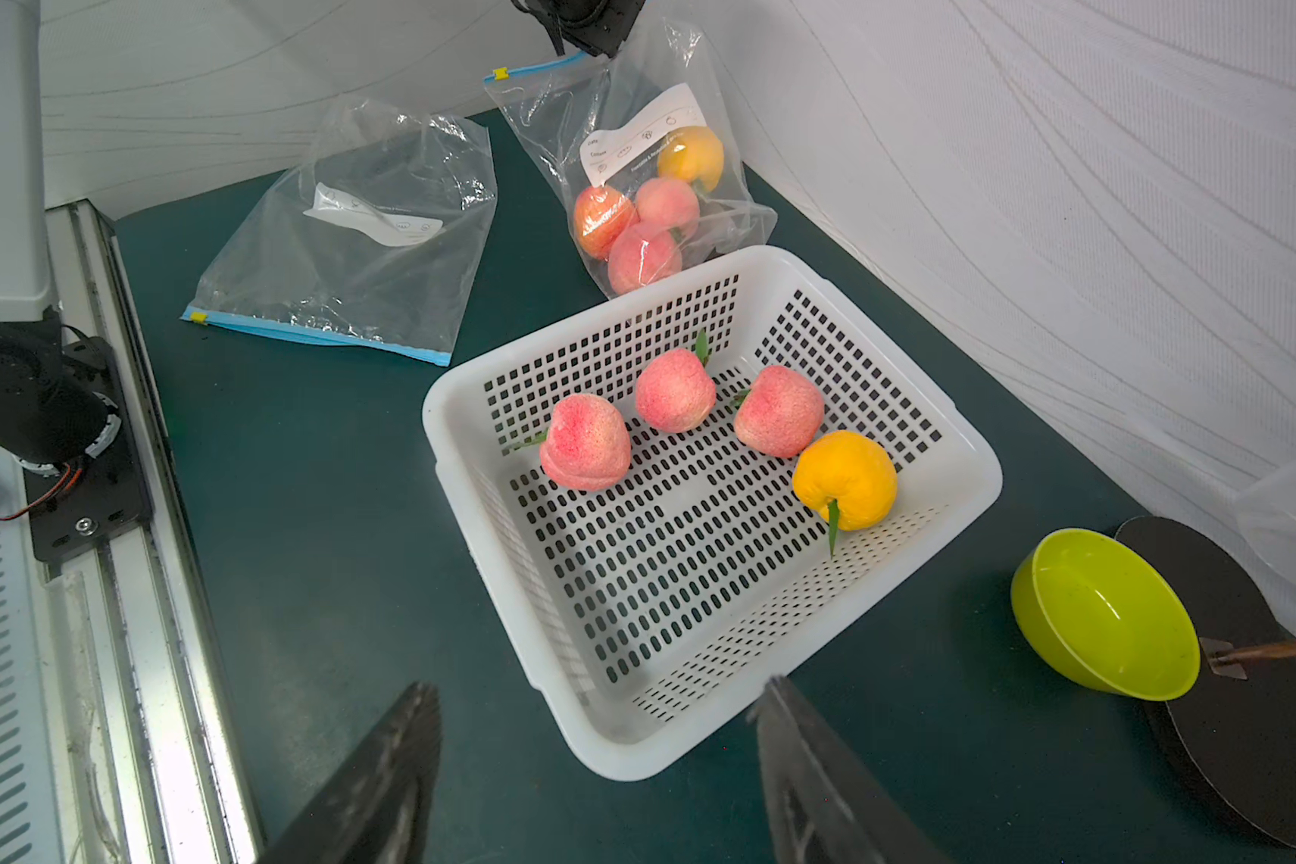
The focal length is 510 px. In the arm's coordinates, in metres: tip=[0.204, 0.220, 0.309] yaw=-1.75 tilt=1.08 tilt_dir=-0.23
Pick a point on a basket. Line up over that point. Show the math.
Basket: pixel (615, 752)
Spot straight below the gripper: (554, 777)
Offset right in the picture ≈ 0.028 m
Offset up in the picture ≈ 0.007 m
Picture right, in the arm's axes = (cos(yaw), sin(yaw)) = (cos(-1.75), sin(-1.75)) = (-0.178, -0.984)
Picture up, in the arm's axes = (-sin(yaw), cos(yaw)) = (0.984, -0.178)
Move = offset right × picture right + offset up × picture up = 0.028 × (-0.178, -0.984) + 0.007 × (0.984, -0.178) = (0.002, -0.029) m
New position = tip + move = (0.204, 0.220) + (0.002, -0.029) = (0.206, 0.191) m
Distance to move = √(0.002² + (-0.029)²) = 0.029 m
Lined up to begin with (within 0.02 m)? 0.029 ≥ 0.02, so no
